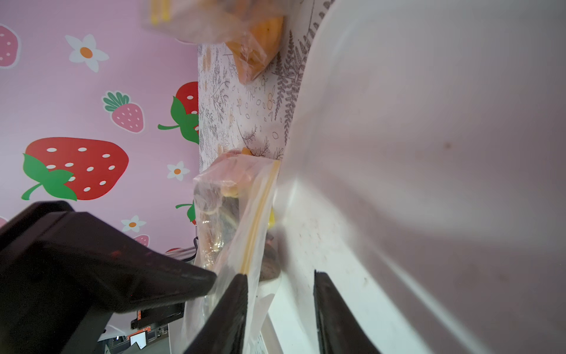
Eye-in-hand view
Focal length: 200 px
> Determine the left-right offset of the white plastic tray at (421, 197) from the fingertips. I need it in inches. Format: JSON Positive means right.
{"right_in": 2}
